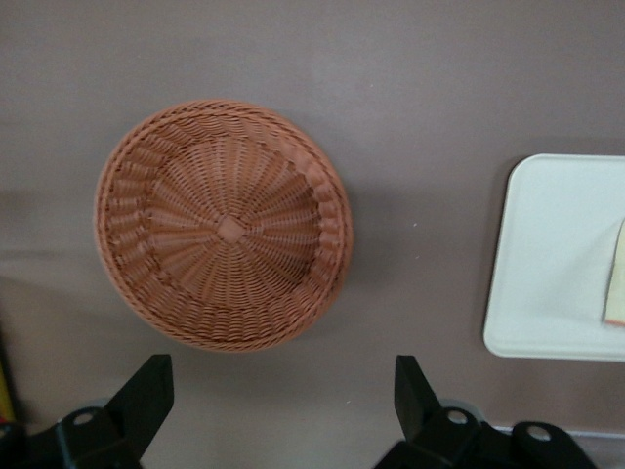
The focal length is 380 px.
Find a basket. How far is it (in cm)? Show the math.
Pixel: (226, 225)
Endpoints: (96, 226), (352, 226)
Apparent size = 352 - 96 = 256 px
Actual size: about 29.0 cm
Depth = focal length * actual size / apparent size = 380 * 29.0 / 256 = 43.0 cm
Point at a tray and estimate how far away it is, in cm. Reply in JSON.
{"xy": [557, 275], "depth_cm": 48.0}
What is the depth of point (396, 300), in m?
0.50
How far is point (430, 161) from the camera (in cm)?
44.9
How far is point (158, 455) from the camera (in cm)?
58.5
